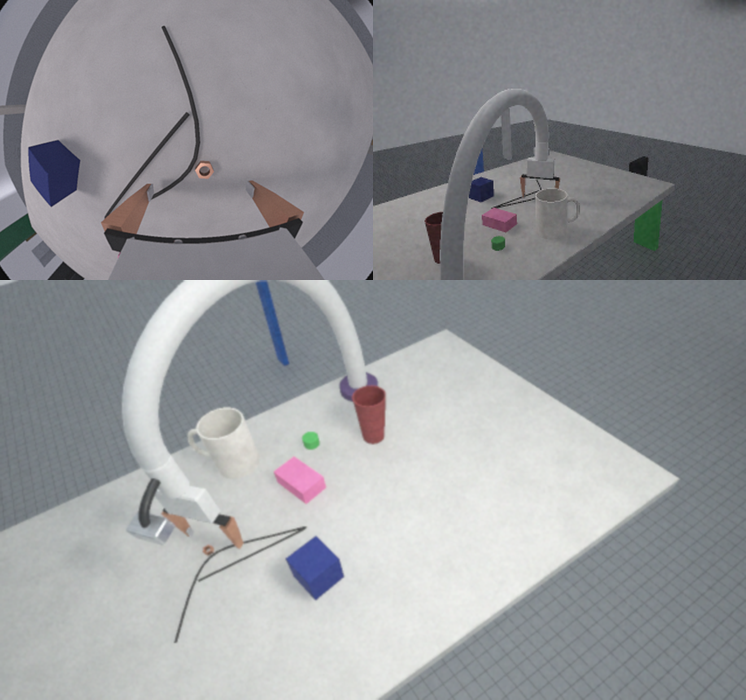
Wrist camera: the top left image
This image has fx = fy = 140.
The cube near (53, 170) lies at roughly 10.8 cm from the camera.
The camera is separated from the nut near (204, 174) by 14.0 cm.
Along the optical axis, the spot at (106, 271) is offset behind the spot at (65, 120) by 6.8 cm.
